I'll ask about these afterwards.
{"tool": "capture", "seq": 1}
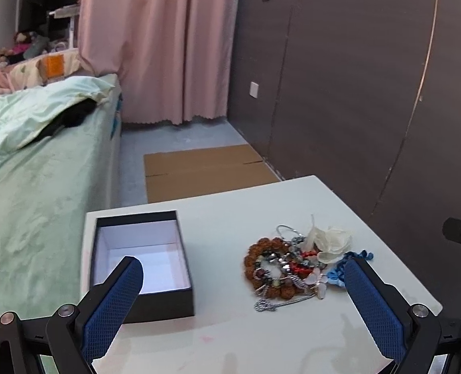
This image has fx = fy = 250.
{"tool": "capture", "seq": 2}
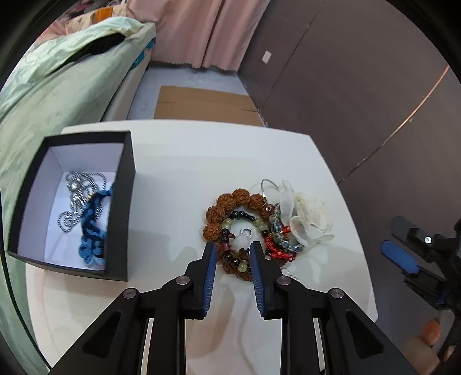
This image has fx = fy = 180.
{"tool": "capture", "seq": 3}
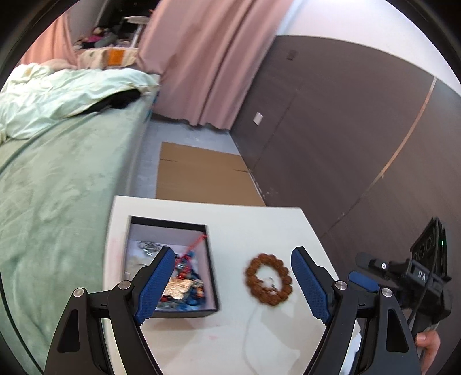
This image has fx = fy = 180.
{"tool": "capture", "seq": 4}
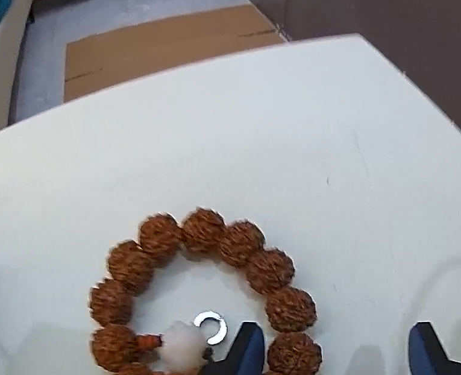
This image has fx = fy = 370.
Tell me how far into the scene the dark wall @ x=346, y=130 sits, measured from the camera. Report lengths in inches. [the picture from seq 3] 24.8 in
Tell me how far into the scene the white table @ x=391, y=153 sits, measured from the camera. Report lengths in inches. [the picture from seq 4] 7.4 in
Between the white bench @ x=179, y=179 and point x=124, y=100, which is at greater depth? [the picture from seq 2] point x=124, y=100
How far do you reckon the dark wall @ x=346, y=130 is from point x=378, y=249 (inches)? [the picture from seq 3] 20.5 in
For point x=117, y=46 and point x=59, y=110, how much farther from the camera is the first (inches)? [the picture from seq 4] 33.6 in
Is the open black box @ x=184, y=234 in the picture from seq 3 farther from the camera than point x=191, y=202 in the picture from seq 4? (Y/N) Y
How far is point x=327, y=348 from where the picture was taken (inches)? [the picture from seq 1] 8.0 in
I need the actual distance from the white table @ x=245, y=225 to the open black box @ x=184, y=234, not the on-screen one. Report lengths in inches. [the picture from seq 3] 5.5 in
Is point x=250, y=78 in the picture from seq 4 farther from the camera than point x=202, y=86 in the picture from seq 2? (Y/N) N
